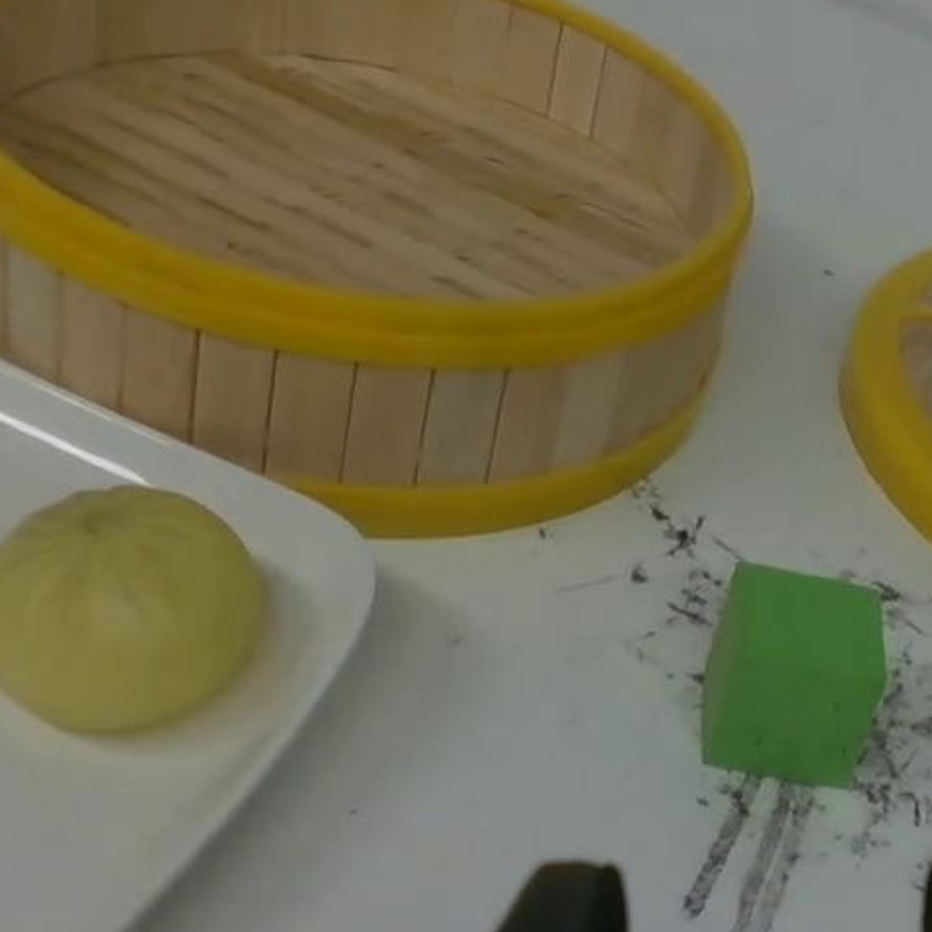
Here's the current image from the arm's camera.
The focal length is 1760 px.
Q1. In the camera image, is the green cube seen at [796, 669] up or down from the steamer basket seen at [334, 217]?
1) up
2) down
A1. 2

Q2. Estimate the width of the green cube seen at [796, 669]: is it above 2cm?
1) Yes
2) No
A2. 1

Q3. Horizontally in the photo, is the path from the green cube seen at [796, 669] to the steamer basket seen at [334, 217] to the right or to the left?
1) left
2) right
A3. 1

